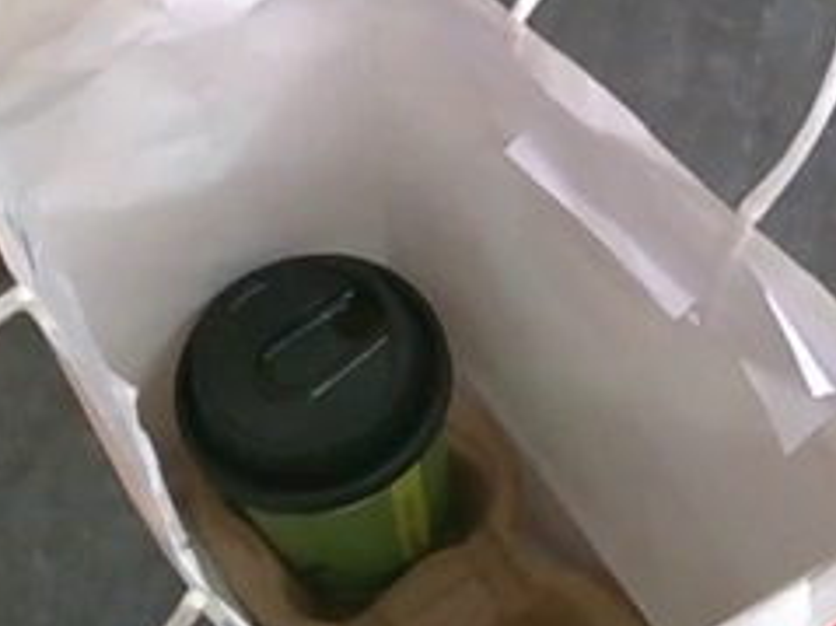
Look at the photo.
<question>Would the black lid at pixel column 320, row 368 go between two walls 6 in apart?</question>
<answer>yes</answer>
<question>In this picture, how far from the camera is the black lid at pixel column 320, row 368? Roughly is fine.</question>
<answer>0.43 m</answer>
